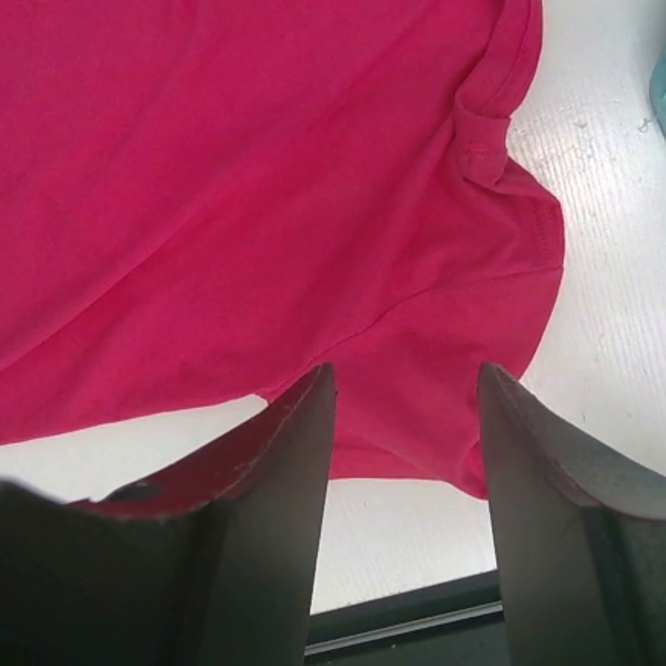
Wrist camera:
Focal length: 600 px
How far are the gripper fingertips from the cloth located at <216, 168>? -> About 9.7in
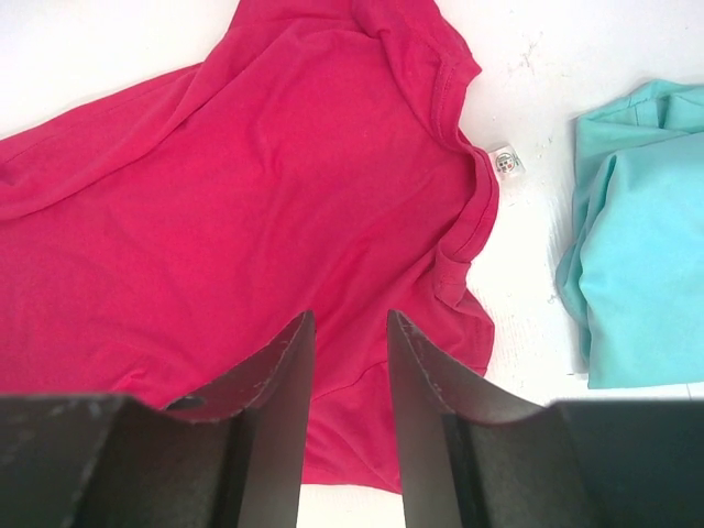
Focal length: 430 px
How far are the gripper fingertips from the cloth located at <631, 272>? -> About 10.0in
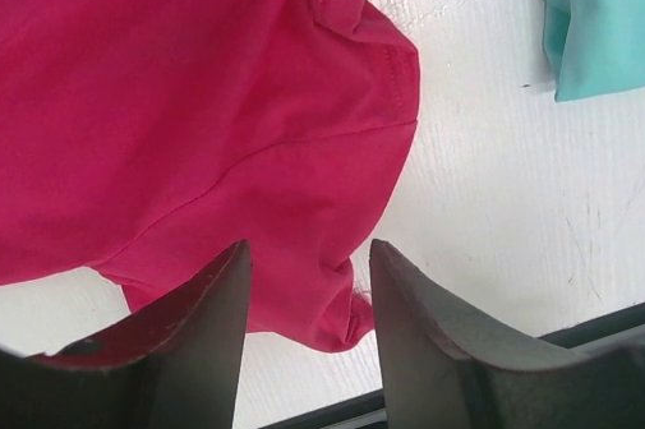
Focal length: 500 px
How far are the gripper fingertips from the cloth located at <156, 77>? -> About 5.8in
